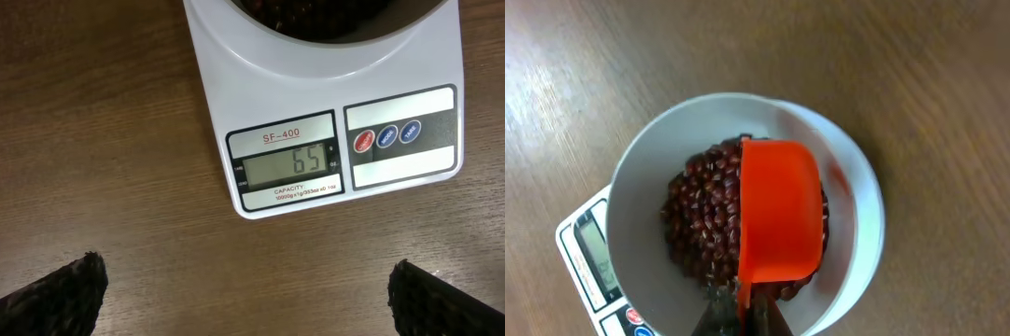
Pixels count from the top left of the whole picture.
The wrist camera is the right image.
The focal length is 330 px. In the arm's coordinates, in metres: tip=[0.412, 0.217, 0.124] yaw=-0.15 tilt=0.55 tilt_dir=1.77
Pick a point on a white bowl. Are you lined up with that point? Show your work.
White bowl: pixel (637, 168)
Spot straight below the gripper: (790, 250)
Offset right in the picture ≈ -0.073 m
Offset up in the picture ≈ 0.049 m
Picture right, in the arm's axes = (cos(yaw), sin(yaw)) = (cos(-0.15), sin(-0.15)) = (0.989, -0.149)
Picture up, in the arm's axes = (-sin(yaw), cos(yaw)) = (0.149, 0.989)
Move = offset right · picture right + offset up · picture up = -0.073 · (0.989, -0.149) + 0.049 · (0.149, 0.989) = (-0.065, 0.059) m
Target = tip + move = (0.412, 0.217) + (-0.065, 0.059) = (0.347, 0.276) m
Length of the move = √((-0.065)² + 0.059²) = 0.088 m
Lined up (within 0.02 m)? 0.088 ≥ 0.02, so no
